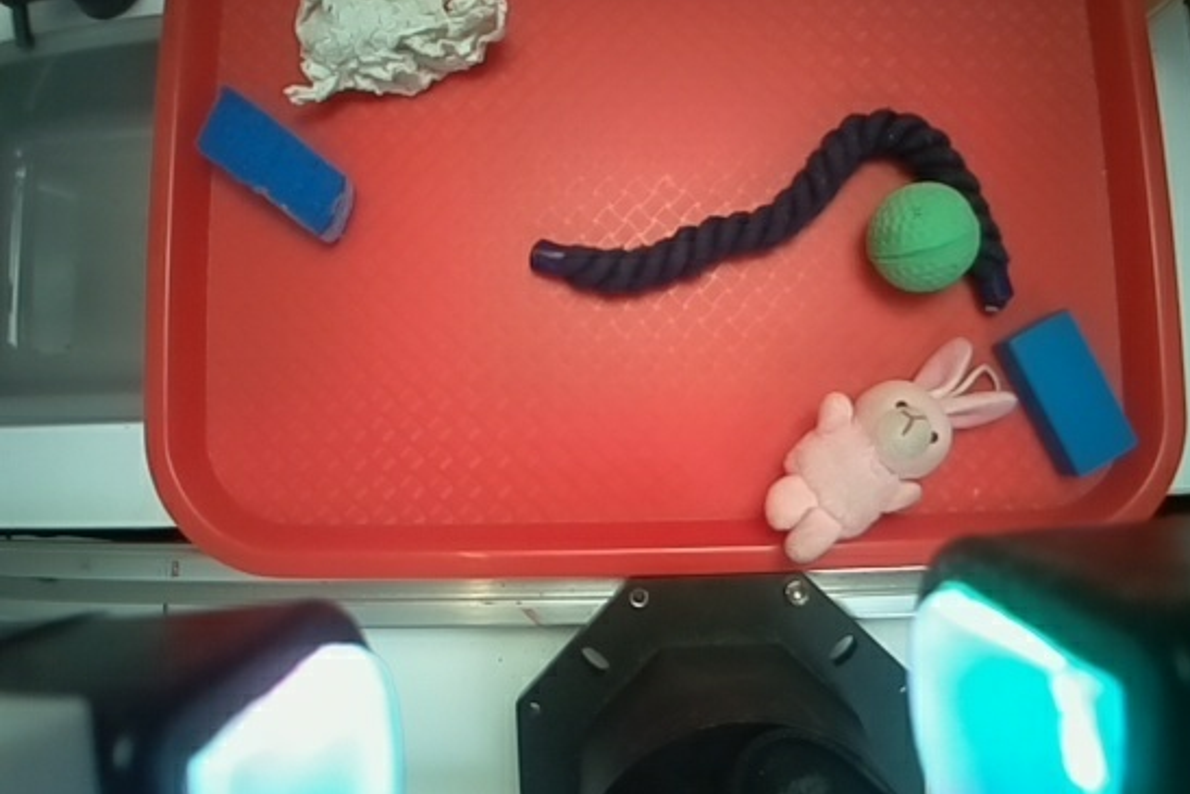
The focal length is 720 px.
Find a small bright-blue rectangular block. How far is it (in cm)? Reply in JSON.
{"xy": [1067, 390], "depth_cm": 28.1}
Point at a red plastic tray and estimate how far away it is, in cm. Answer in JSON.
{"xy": [653, 512], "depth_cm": 28.7}
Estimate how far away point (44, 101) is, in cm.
29.4
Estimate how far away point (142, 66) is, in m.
0.295
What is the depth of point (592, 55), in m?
0.294
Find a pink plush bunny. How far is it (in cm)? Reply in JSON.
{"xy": [882, 449], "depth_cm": 26.0}
